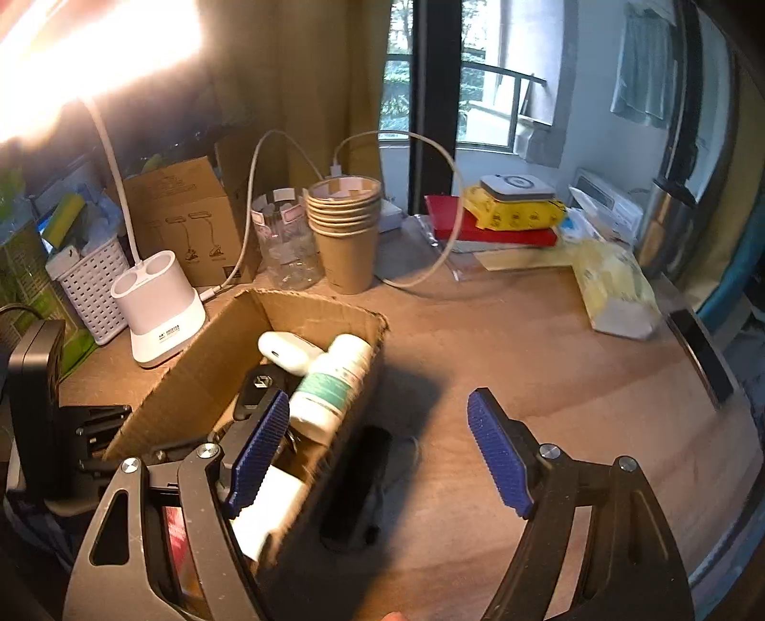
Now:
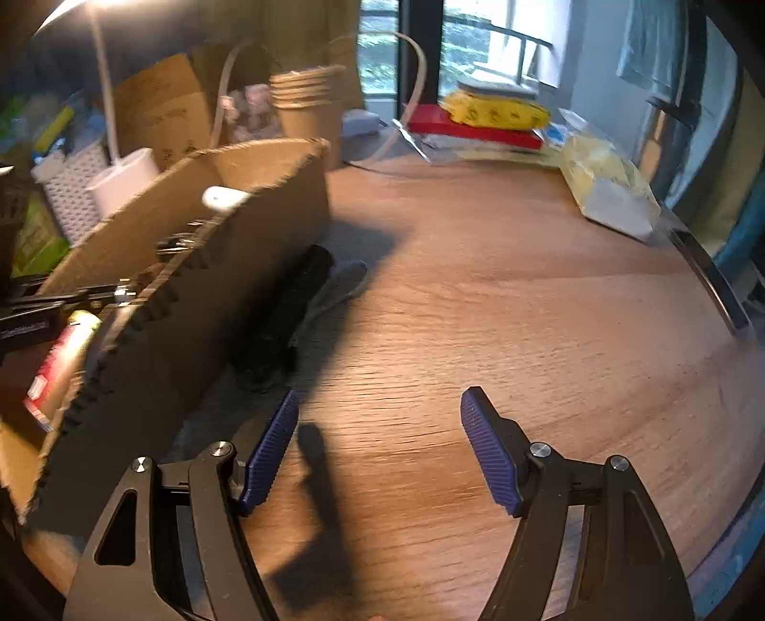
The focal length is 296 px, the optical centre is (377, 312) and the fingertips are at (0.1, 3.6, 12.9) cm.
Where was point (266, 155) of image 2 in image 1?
[319, 308]
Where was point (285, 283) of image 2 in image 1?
[355, 462]
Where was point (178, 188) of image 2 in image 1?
[228, 333]
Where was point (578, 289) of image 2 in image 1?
[586, 415]
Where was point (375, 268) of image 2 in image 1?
[425, 422]
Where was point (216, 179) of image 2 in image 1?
[263, 319]
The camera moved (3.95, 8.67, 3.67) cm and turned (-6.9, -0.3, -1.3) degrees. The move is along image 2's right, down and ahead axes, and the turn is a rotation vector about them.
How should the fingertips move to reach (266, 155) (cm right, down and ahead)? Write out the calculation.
In image 1: (319, 308)
Lens distortion: too large to triangulate
Depth by eye ≈ 18.6 cm
Right of the camera ≈ -8.2 cm
Down from the camera ≈ -11.8 cm
From the fingertips = (right, down, depth) - fingertips = (-8.2, -11.8, 18.6) - (0.1, 3.6, 12.9) = (-8.3, -15.4, 5.7) cm
Between the fingers? no
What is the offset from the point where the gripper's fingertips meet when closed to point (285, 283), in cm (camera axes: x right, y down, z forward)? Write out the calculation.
In image 1: (355, 462)
Lens distortion: too large to triangulate
Depth by eye ≈ 16.6 cm
Right of the camera ≈ -5.4 cm
Down from the camera ≈ -1.7 cm
From the fingertips = (right, down, depth) - fingertips = (-5.4, -1.7, 16.6) - (0.1, 3.6, 12.9) = (-5.5, -5.3, 3.7) cm
Between the fingers? no
